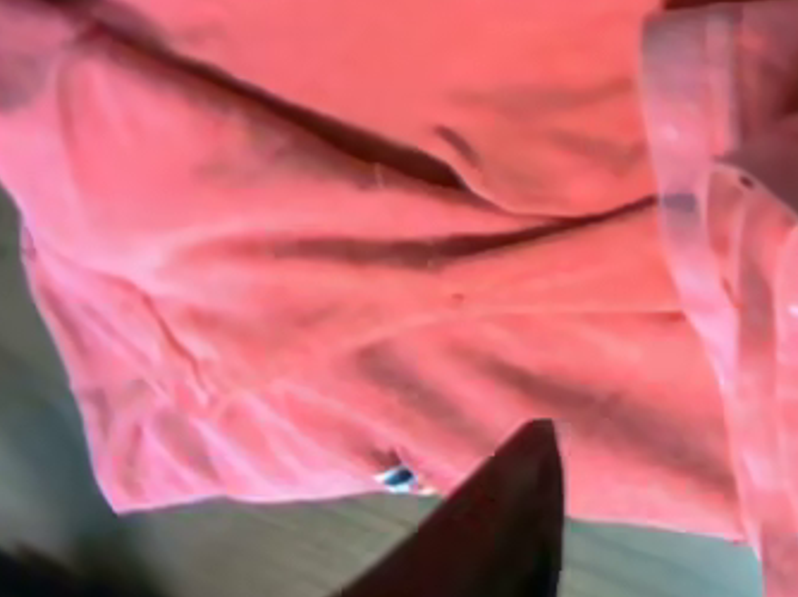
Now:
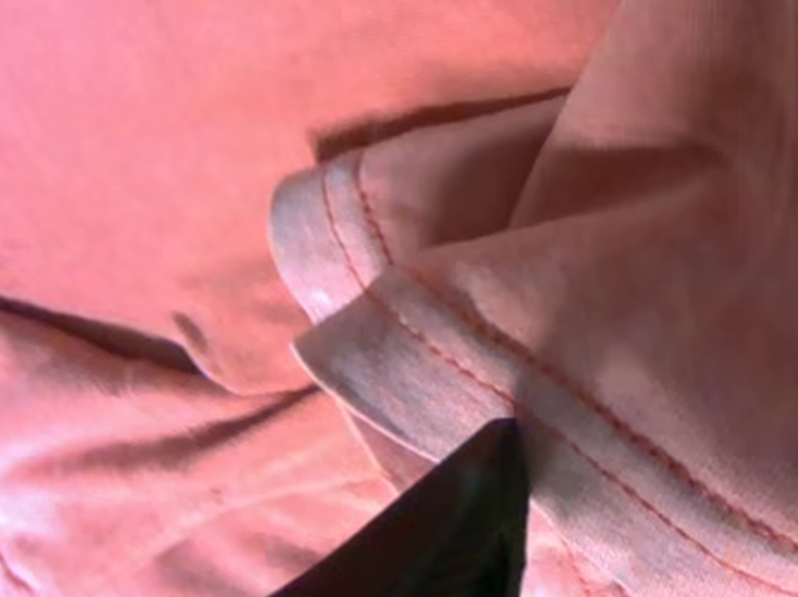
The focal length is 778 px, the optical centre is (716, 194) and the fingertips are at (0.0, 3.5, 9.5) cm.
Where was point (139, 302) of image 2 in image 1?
[395, 109]
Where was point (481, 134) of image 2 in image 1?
out of view
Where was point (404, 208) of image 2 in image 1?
[769, 66]
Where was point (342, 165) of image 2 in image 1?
[721, 16]
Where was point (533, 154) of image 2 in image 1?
out of view
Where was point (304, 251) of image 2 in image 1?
[669, 87]
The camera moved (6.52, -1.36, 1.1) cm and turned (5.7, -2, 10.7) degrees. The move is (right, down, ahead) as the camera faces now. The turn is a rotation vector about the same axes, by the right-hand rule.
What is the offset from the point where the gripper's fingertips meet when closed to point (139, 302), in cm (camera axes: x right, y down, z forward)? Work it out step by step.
Match in image 1: (395, 109)
Lens distortion: small
Corrected for the turn = (395, 109) rotated by (-5.7, 2, -10.7) degrees = (424, 244)
Parallax in x = 424 - 139 = 285 px
Pixels from centre = 424 - 716 = -292 px
Depth = (focal length * move right - pixels from centre * move ahead) / parallax = (778 * 6.52 - (-292) * 1.1) / 285 = (5072.56 - (-321.2)) / 285 = 5393.76 / 285 = 18.9 cm
Right of the camera ≈ -14.2 cm
Down from the camera ≈ 2.6 cm
From the fingertips = (right, down, depth) - fingertips = (-14.2, 2.6, 18.9) - (0.0, 3.5, 9.5) = (-14.2, -0.9, 9.4) cm
Between the fingers? no
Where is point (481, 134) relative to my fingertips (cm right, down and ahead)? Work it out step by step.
Match in image 1: out of view, so can't triangulate
Estimated depth ≈ 12.6 cm
Right of the camera = (x - centre x) * depth / focal length = (481 - 716) * 12.6 / 778 = -3.8 cm
Down from the camera = (y - centre y) * depth / focal length = (134 - 194) * 12.6 / 778 = -1.0 cm
From the fingertips = (right, down, depth) - fingertips = (-3.8, -1.0, 12.6) - (0.0, 3.5, 9.5) = (-3.8, -4.5, 3.1) cm
Between the fingers? no
